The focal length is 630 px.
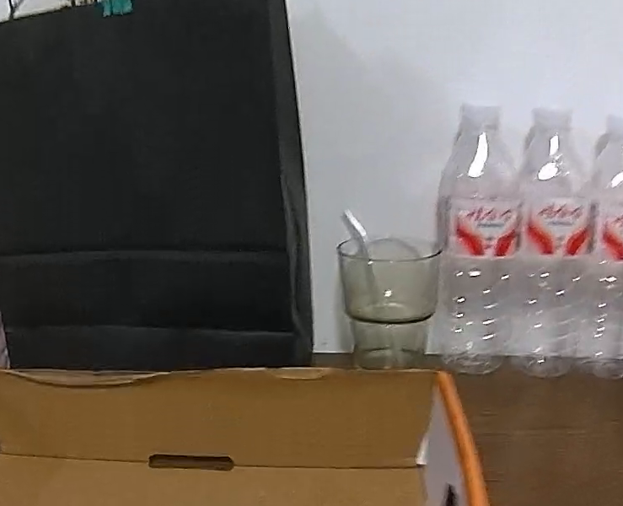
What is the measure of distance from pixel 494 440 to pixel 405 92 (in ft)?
0.964

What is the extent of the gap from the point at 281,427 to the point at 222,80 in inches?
9.43

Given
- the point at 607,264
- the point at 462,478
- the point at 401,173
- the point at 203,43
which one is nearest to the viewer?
the point at 462,478

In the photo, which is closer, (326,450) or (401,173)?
(326,450)

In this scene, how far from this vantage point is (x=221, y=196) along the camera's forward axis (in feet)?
1.462

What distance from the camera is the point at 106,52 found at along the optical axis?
0.441m

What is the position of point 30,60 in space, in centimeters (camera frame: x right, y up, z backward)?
(-21.4, 16.2, -44.8)

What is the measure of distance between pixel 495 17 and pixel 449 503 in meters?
0.398

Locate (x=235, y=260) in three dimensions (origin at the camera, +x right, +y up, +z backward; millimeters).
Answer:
(-55, -5, -456)

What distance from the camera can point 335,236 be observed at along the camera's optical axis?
568 millimetres

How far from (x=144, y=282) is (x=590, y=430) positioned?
0.365 meters

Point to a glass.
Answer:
[387, 298]

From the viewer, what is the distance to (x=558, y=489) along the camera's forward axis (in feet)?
1.205

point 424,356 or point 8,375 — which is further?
point 424,356

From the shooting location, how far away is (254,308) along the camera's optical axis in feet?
1.522

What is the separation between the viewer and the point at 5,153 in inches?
18.23

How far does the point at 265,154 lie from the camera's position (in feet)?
1.412

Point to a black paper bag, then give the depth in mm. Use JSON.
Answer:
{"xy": [144, 176], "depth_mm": 454}

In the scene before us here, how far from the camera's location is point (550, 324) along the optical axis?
0.513m
